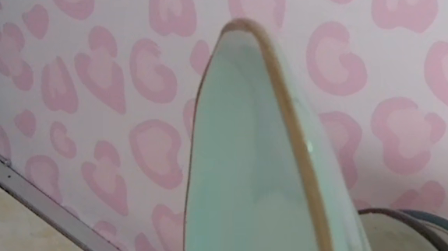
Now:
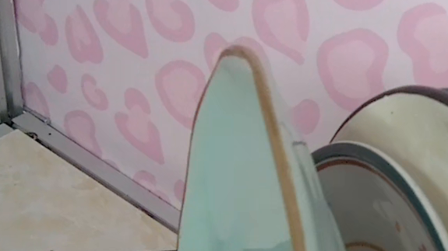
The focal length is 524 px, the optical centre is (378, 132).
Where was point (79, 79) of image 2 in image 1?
[48, 126]
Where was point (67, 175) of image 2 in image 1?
[26, 221]
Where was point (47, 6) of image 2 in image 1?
[25, 53]
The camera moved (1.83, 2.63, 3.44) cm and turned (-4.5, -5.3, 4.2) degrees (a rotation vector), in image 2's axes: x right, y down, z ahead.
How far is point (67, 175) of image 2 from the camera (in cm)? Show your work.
Match in image 1: (26, 221)
Lens distortion: small, but non-square pixels can throw off triangulation
Depth by eye ≈ 56.8 cm
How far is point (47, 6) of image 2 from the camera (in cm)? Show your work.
Match in image 1: (25, 53)
Lens distortion: small, but non-square pixels can throw off triangulation
Depth by eye ≈ 55.1 cm
